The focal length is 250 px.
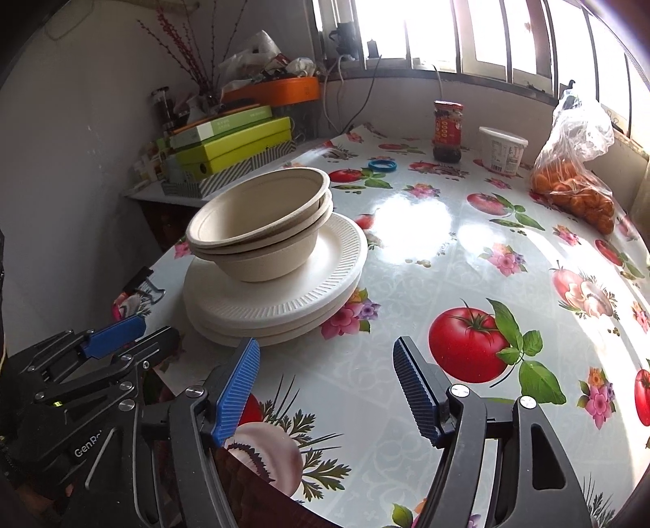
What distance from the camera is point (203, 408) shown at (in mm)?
68

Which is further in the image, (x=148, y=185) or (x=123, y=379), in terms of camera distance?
(x=148, y=185)

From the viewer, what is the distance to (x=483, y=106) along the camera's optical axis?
1.431ft

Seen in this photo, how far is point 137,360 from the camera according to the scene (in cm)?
10.5

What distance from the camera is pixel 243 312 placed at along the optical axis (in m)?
0.179

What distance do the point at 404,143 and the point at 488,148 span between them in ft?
0.831

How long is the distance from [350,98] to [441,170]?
417 mm

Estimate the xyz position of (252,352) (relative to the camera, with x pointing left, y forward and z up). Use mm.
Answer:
(33, 107, -35)

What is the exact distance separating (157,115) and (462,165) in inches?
45.49

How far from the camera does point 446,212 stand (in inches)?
11.67

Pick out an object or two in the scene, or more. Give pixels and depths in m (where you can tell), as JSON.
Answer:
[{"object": "red-labelled jar", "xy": [447, 130], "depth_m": 0.409}, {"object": "white tub", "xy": [502, 150], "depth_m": 0.368}, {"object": "blue ring", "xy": [382, 165]}, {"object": "glossy fruit-print cloth", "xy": [467, 260], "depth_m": 0.224}]

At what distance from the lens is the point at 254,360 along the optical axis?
109mm

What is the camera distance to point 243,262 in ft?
0.567

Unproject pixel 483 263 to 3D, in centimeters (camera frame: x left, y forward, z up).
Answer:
(-16.2, 21.7, 1.3)

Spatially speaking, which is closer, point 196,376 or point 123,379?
point 123,379

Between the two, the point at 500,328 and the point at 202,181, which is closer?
the point at 500,328

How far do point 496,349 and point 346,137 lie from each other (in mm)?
610

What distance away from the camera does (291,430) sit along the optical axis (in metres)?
0.133
